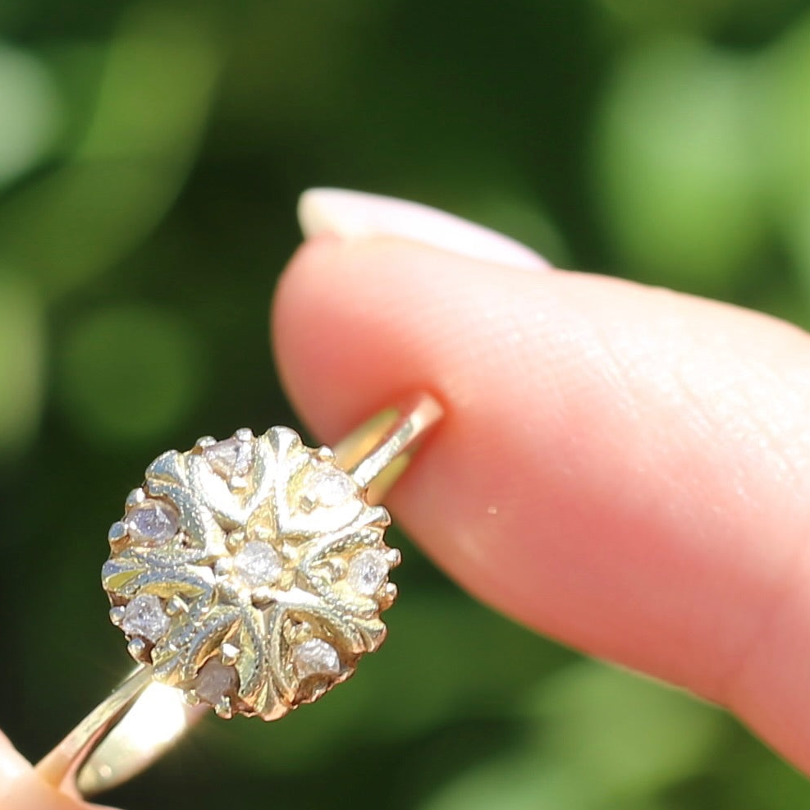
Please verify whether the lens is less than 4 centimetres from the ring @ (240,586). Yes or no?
no

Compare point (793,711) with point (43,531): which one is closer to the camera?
point (793,711)

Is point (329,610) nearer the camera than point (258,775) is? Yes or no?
yes

